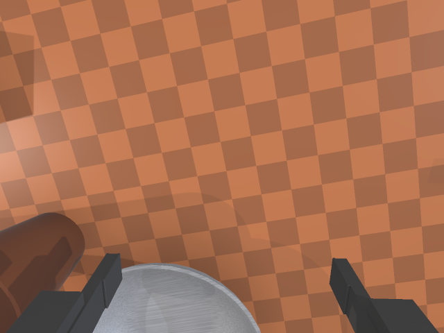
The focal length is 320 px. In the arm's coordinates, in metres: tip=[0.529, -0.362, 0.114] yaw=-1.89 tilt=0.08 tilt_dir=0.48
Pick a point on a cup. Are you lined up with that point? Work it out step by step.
Cup: at (35, 261)
Going straight down, the gripper lands at: (234, 189)
Offset right in the picture ≈ -0.130 m
Offset up in the picture ≈ -0.034 m
Picture right, in the arm's axes = (cos(yaw), sin(yaw)) = (cos(-1.89), sin(-1.89)) = (-0.314, -0.949)
Picture up, in the arm's axes = (-sin(yaw), cos(yaw)) = (0.949, -0.314)
Move = offset right × picture right + offset up × picture up = -0.130 × (-0.314, -0.949) + (-0.034) × (0.949, -0.314) = (0.009, 0.134) m
Goal = tip + move = (0.529, -0.362) + (0.009, 0.134) = (0.538, -0.228) m
Distance to move = √(0.009² + 0.134²) = 0.134 m
Lined up (within 0.02 m)? 0.134 ≥ 0.02, so no
